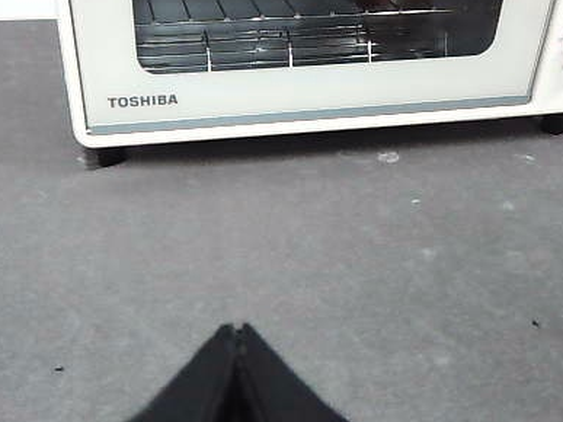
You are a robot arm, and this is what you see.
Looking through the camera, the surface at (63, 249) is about 353 millimeters away.
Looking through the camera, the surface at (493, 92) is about 441 millimeters away.
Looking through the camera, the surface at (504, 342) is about 310 millimeters away.
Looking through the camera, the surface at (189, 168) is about 434 millimeters away.
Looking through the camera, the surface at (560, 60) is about 436 millimeters away.
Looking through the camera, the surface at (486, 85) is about 438 millimeters away.
